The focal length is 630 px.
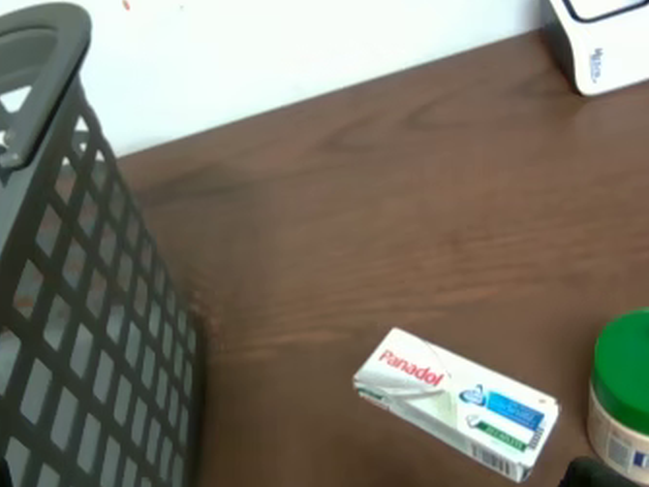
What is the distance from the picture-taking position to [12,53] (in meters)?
0.35

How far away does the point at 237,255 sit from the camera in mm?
581

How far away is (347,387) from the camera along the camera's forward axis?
45.5cm

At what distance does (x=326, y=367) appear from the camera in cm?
47.0

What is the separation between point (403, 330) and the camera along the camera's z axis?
1.564 ft

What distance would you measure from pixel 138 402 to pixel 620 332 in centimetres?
26.2

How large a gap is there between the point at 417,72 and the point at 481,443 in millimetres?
451

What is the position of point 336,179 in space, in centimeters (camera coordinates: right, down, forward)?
(1.0, -6.2, 61.8)

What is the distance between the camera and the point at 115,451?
0.30 m

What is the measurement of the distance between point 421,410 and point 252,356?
154 millimetres

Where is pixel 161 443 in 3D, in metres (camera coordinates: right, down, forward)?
(-0.096, 0.118, 0.361)

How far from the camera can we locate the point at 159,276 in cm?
41.7

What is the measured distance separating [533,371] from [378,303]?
12.8 cm

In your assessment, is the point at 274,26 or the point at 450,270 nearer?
the point at 450,270

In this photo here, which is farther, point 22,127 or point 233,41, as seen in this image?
point 233,41

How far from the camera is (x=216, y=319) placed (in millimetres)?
533

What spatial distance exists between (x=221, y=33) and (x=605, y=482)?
65.4 cm

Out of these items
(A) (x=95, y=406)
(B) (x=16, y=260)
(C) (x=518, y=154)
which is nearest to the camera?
(B) (x=16, y=260)

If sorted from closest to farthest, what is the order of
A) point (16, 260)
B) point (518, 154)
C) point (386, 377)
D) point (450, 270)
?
1. point (16, 260)
2. point (386, 377)
3. point (450, 270)
4. point (518, 154)

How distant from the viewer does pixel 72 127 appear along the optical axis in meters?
0.30

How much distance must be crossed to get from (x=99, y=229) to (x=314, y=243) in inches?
10.20

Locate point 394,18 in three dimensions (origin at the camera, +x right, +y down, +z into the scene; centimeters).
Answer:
(7.2, -23.6, 67.6)

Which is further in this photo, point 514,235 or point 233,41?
point 233,41
